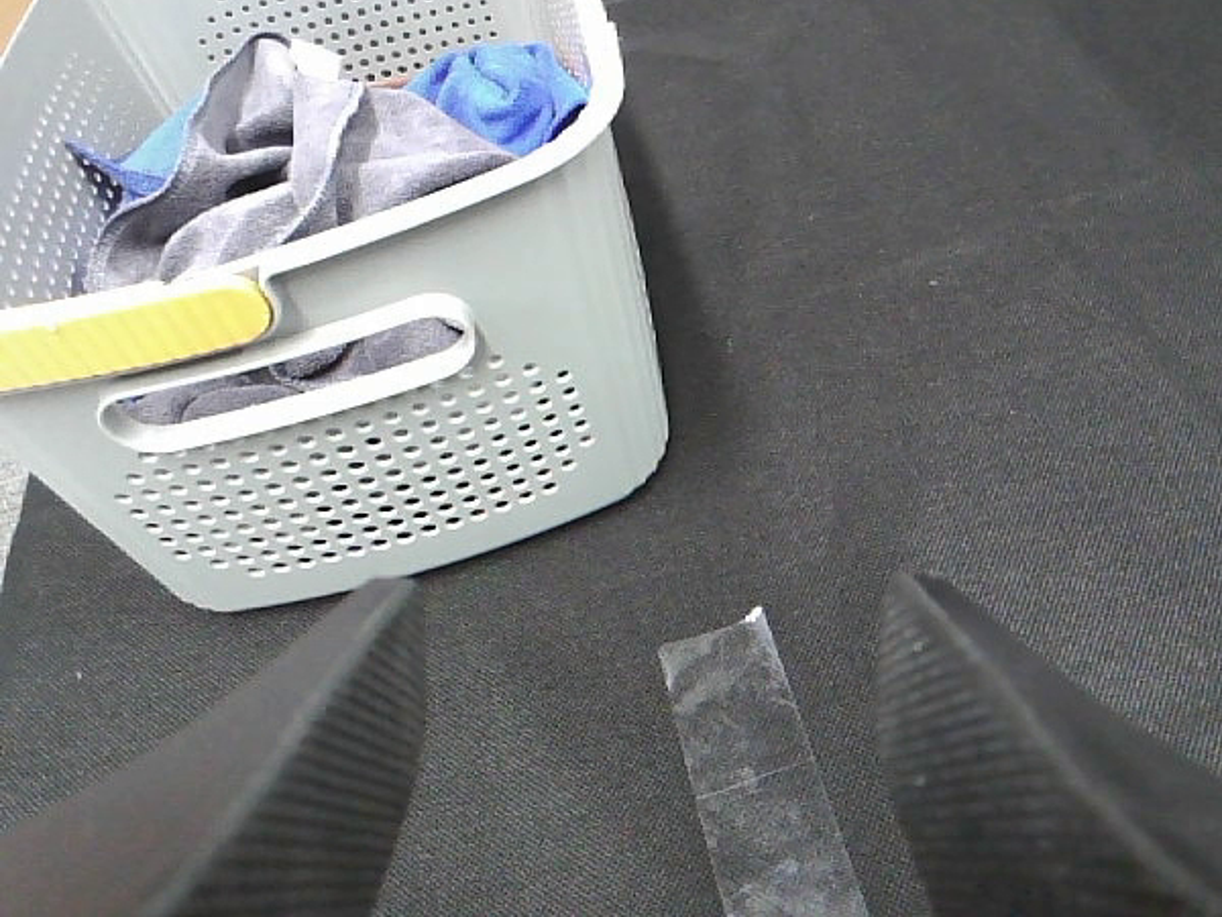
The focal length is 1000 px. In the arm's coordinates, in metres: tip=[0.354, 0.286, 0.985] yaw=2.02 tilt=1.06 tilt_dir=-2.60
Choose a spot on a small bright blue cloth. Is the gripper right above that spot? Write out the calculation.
Small bright blue cloth: pixel (502, 94)
Where the gripper would land: below the picture
Gap right in the picture: about -0.099 m
Gap up in the picture: about 0.385 m
Picture right, in the arm's axes = (cos(yaw), sin(yaw)) = (cos(2.02), sin(2.02)) = (-0.434, 0.901)
Picture up, in the arm's axes = (-sin(yaw), cos(yaw)) = (-0.901, -0.434)
Move = gap right * picture right + gap up * picture up = -0.099 * (-0.434, 0.901) + 0.385 * (-0.901, -0.434) = (-0.304, -0.256) m
Target = tip + move = (0.354, 0.286) + (-0.304, -0.256) = (0.050, 0.030) m
Distance to move = sqrt((-0.304)^2 + (-0.256)^2) = 0.397 m
Lined up (within 0.02 m)? 0.397 >= 0.02, so no
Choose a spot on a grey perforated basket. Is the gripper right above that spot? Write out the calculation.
Grey perforated basket: pixel (408, 467)
Where the gripper would land: below the picture
Gap right in the picture: about -0.120 m
Gap up in the picture: about 0.169 m
Picture right, in the arm's axes = (cos(yaw), sin(yaw)) = (cos(2.02), sin(2.02)) = (-0.434, 0.901)
Picture up, in the arm's axes = (-sin(yaw), cos(yaw)) = (-0.901, -0.434)
Move = gap right * picture right + gap up * picture up = -0.120 * (-0.434, 0.901) + 0.169 * (-0.901, -0.434) = (-0.100, -0.181) m
Target = tip + move = (0.354, 0.286) + (-0.100, -0.181) = (0.254, 0.105) m
Distance to move = sqrt((-0.100)^2 + (-0.181)^2) = 0.207 m
Lined up (within 0.02 m)? 0.207 >= 0.02, so no
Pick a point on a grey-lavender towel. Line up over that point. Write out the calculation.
Grey-lavender towel: pixel (263, 153)
Where the gripper would land: below the picture
Gap right in the picture: about -0.200 m
Gap up in the picture: about 0.326 m
Picture right, in the arm's axes = (cos(yaw), sin(yaw)) = (cos(2.02), sin(2.02)) = (-0.434, 0.901)
Picture up, in the arm's axes = (-sin(yaw), cos(yaw)) = (-0.901, -0.434)
Move = gap right * picture right + gap up * picture up = -0.200 * (-0.434, 0.901) + 0.326 * (-0.901, -0.434) = (-0.207, -0.322) m
Target = tip + move = (0.354, 0.286) + (-0.207, -0.322) = (0.147, -0.036) m
Distance to move = sqrt((-0.207)^2 + (-0.322)^2) = 0.383 m
Lined up to begin with (within 0.02 m)? 0.383 >= 0.02, so no
